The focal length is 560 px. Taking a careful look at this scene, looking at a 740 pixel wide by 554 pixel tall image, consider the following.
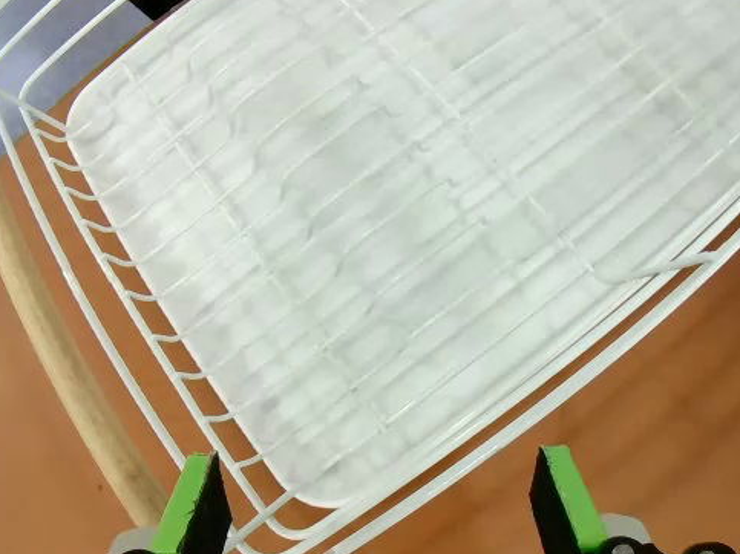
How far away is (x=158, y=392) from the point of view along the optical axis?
0.31m

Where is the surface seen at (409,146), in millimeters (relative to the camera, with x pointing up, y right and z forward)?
(74, 22, 309)

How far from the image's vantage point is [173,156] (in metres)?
0.33

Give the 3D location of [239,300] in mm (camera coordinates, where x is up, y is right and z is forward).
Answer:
(-13, -73, 306)

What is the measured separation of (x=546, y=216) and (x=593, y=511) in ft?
0.69

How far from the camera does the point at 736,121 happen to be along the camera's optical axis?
0.29 metres

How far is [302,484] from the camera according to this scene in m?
0.28

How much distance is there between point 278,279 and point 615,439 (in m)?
0.21

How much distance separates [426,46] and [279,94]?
0.308 feet

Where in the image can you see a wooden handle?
(39, 332)

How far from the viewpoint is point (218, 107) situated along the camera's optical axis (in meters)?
0.33

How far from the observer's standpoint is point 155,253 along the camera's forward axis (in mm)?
320

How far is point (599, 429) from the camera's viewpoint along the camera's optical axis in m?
0.27

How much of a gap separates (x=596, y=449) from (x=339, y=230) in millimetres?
185

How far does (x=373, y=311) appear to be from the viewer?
0.30 metres

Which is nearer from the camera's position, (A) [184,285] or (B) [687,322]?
(B) [687,322]

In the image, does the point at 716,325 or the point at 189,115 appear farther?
the point at 189,115

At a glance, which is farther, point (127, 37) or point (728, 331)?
point (127, 37)
